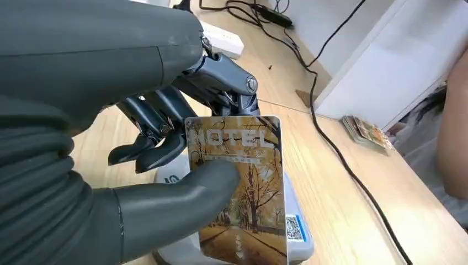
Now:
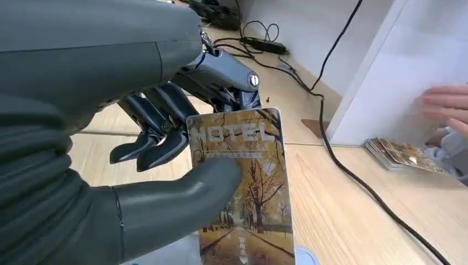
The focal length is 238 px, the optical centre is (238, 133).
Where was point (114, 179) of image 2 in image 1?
hidden
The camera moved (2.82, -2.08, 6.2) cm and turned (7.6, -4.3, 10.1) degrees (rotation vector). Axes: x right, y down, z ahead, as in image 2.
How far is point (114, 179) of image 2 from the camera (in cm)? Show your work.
Same point in image 1: hidden, so can't triangulate
Depth by eye ≈ 18.7 cm
